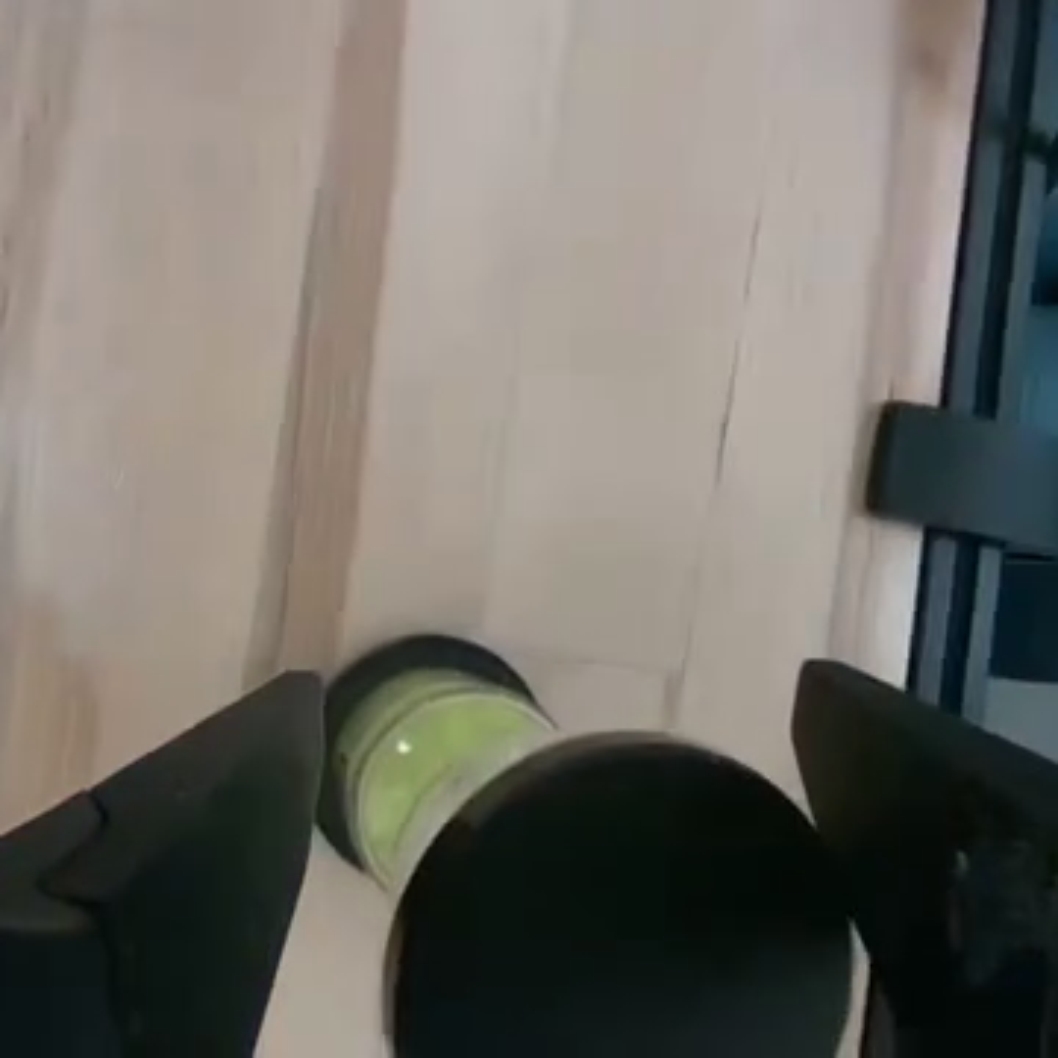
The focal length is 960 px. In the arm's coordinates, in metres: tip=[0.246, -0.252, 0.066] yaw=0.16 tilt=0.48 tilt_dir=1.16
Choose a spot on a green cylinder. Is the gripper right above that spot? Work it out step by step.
Green cylinder: pixel (415, 753)
Going straight down, the gripper lands at: (570, 703)
Gap right in the image: about -0.009 m
Gap up in the image: about -0.013 m
Image right, in the arm's axes = (cos(yaw), sin(yaw)) = (cos(0.16), sin(0.16)) = (0.987, 0.159)
Image up, in the arm's axes = (-sin(yaw), cos(yaw)) = (-0.159, 0.987)
Move = gap right * image right + gap up * image up = -0.009 * (0.987, 0.159) + (-0.013) * (-0.159, 0.987) = (-0.007, -0.014) m
Target = tip + move = (0.246, -0.252) + (-0.007, -0.014) = (0.239, -0.266) m
Distance to move = sqrt((-0.007)^2 + (-0.014)^2) = 0.016 m
Lined up (within 0.02 m)? 0.016 < 0.02, so yes
